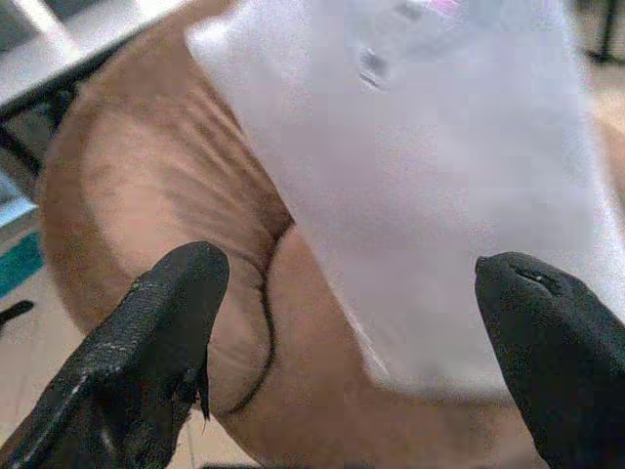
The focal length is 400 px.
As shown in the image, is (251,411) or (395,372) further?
(251,411)

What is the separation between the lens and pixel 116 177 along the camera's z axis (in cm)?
53.3

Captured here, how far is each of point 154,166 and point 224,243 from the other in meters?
0.150

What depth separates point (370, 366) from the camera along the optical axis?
40.1cm

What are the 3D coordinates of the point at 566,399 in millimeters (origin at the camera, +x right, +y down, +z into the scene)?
(44, 29, 69)

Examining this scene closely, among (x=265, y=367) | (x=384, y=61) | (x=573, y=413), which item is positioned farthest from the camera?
(x=265, y=367)

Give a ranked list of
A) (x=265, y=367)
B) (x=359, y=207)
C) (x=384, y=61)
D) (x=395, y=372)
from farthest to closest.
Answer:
(x=265, y=367)
(x=395, y=372)
(x=359, y=207)
(x=384, y=61)

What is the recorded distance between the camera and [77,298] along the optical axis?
17.98 inches

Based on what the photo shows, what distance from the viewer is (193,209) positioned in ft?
1.926

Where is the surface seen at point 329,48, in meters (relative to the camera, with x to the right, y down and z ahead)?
(0.010, -0.130, 0.280)

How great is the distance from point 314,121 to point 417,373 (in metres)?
0.250

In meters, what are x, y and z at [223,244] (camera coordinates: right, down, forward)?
(-0.142, 0.017, 0.610)

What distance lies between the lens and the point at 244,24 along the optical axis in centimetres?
30.5

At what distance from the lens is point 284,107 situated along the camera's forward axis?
0.309 meters

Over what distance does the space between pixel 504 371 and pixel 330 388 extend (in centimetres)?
46.1

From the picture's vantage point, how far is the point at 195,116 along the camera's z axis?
2.063 feet

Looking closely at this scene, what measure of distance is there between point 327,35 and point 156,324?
10.42 inches

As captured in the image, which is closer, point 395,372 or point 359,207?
point 359,207

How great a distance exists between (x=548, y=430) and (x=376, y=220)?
0.250 meters

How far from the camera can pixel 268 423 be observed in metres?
0.528

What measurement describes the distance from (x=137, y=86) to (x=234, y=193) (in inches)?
8.58

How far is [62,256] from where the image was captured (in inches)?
18.76
